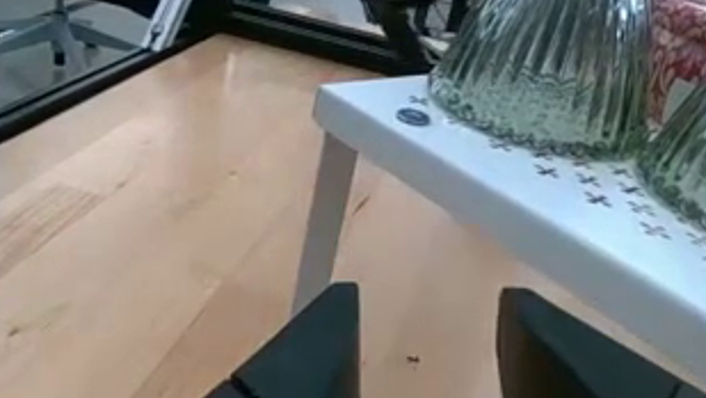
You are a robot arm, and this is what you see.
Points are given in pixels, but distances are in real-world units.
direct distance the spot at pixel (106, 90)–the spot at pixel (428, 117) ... 44 centimetres
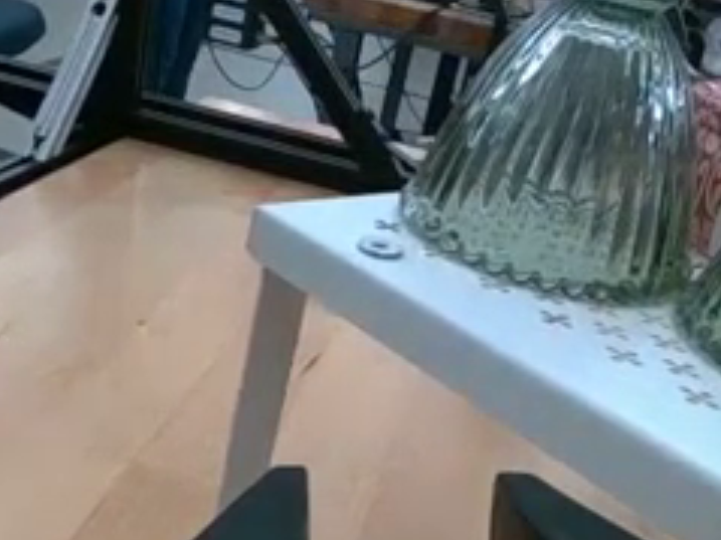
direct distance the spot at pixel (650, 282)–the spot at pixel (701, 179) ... 4 centimetres
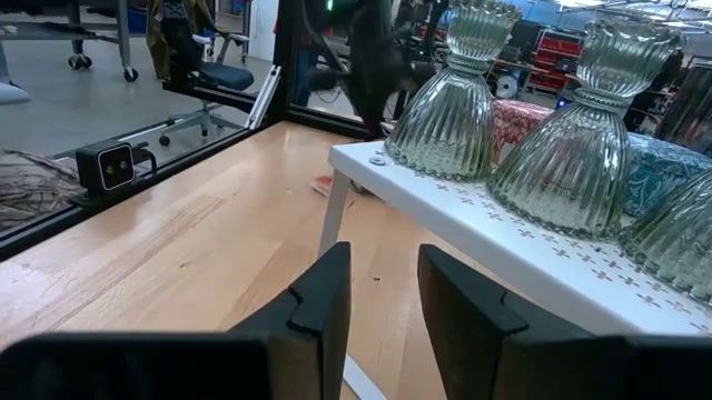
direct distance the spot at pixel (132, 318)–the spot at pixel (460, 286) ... 27 centimetres
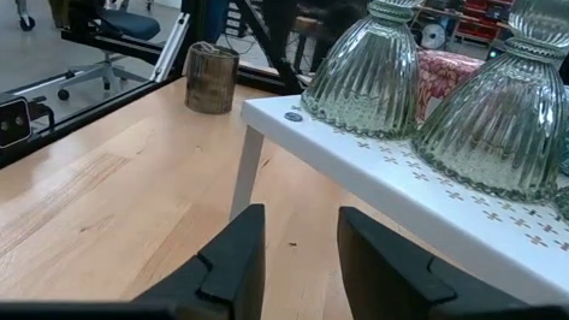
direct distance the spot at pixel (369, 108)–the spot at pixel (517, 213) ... 8 centimetres
